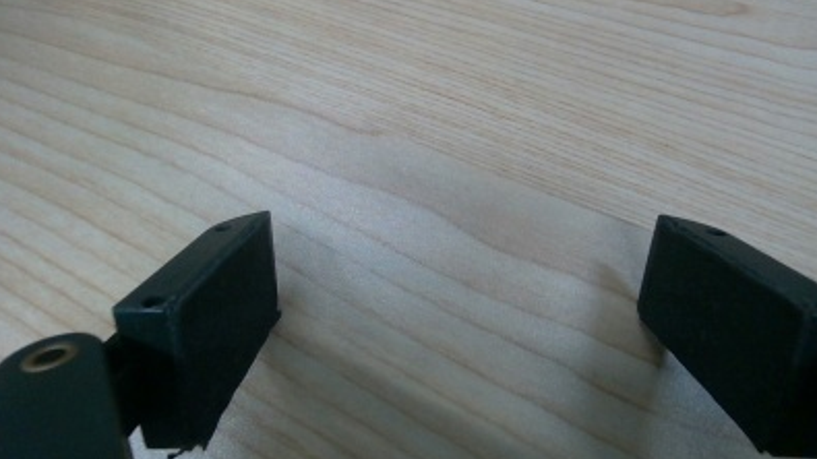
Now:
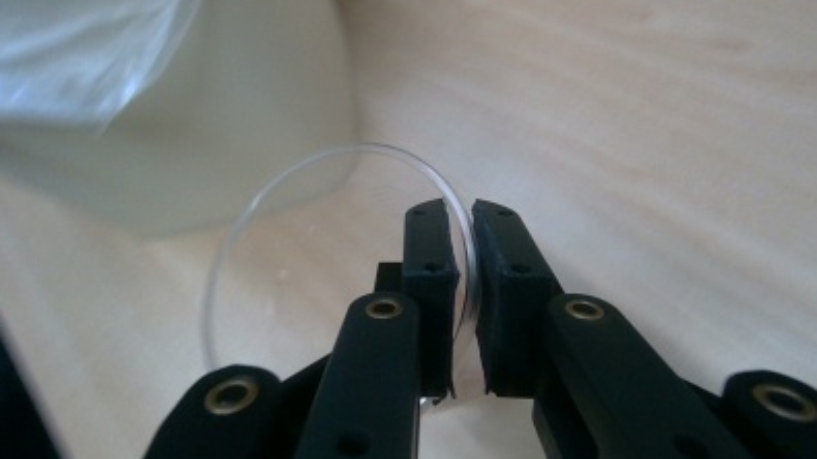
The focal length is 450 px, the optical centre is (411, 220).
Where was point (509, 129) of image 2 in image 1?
[183, 77]
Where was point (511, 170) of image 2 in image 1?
[184, 142]
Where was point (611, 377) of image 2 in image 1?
on the gripper
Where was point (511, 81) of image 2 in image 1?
[189, 7]
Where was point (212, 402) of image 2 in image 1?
on the gripper
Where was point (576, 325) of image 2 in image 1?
on the gripper
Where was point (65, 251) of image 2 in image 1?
out of view
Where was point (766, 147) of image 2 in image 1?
[552, 57]
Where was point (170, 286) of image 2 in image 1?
out of view
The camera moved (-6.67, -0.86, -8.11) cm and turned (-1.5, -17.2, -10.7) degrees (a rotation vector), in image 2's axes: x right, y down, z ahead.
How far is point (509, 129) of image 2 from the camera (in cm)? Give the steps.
Same point in image 1: (183, 77)
Lens distortion: small
With the camera's turn undone = (183, 77) rotated by (1.5, 17.2, 10.7) degrees = (360, 52)
Shift in x = 360 - 509 = -149 px
Pixels from centre = 360 - 411 = -51 px
Depth = (focal length · move right - pixels from centre · move ahead) / shift = (450 · (-6.67) - (-51) · (-8.11)) / (-149) = (-3001.5 - 413.61) / (-149) = -3415.11 / (-149) = 22.9 cm
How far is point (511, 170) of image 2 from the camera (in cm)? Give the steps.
Same point in image 1: (184, 142)
Lens distortion: small
With the camera's turn undone = (184, 142) rotated by (1.5, 17.2, 10.7) degrees = (351, 112)
Shift in x = 351 - 511 = -160 px
Pixels from centre = 351 - 411 = -60 px
Depth = (focal length · move right - pixels from centre · move ahead) / shift = (450 · (-6.67) - (-60) · (-8.11)) / (-160) = (-3001.5 - 486.6) / (-160) = -3488.1 / (-160) = 21.8 cm
